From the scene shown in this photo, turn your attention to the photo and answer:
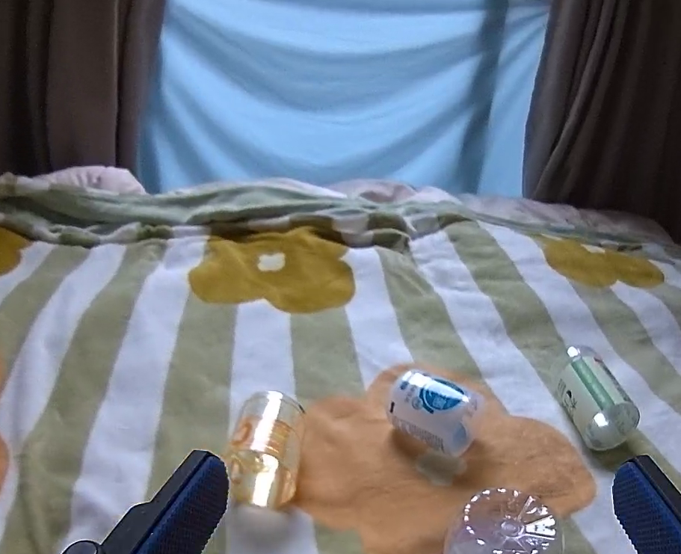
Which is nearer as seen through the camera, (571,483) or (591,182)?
(571,483)

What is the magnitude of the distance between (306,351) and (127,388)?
20.7 centimetres

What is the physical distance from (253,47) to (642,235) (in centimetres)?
111.5

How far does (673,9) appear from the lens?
0.913m

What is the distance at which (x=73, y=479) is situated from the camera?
323 mm

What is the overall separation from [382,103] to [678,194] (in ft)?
3.075

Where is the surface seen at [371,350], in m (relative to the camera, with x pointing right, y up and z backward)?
(0.036, -0.084, -0.527)

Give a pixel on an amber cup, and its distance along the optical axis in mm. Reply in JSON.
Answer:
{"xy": [267, 450], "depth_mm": 317}

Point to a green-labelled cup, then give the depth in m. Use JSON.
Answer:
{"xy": [599, 400], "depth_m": 0.371}

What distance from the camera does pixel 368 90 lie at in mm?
1168

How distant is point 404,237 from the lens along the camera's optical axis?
0.780 m

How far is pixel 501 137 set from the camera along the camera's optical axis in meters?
1.265

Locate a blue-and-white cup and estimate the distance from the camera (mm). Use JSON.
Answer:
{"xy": [434, 415], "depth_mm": 371}

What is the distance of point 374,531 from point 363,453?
0.086 m

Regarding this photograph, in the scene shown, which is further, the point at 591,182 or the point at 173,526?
the point at 591,182

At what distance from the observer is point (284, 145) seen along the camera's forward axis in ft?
3.932

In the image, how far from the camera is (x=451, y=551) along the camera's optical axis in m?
0.192

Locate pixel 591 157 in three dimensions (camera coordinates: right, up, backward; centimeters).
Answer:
(68.1, 35.4, -112.0)

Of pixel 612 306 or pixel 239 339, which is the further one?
pixel 612 306

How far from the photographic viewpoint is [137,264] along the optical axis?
0.657m
